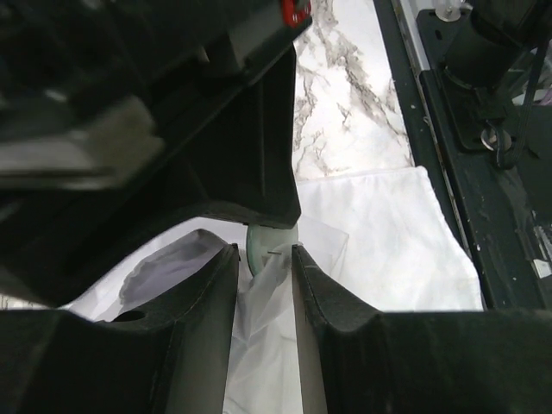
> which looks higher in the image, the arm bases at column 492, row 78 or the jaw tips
The arm bases at column 492, row 78
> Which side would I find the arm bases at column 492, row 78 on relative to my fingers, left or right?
Right
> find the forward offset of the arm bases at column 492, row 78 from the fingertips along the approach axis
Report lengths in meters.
0.235 meters
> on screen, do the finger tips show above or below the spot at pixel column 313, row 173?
Below
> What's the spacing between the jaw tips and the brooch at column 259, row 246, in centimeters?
1.2 centimeters
